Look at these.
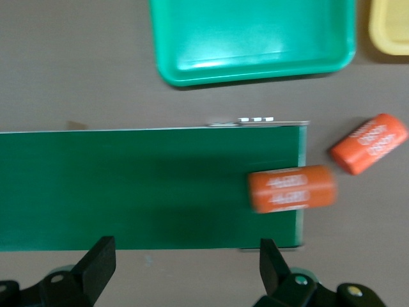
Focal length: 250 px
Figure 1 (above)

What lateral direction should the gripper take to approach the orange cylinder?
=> right
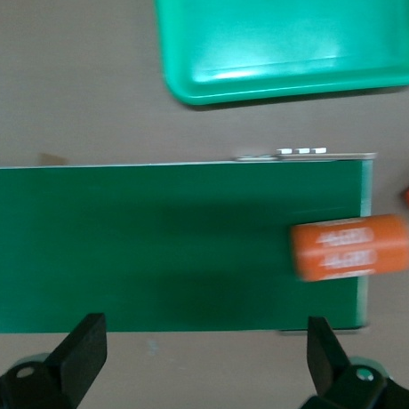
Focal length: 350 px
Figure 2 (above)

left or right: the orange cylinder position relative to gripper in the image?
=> right
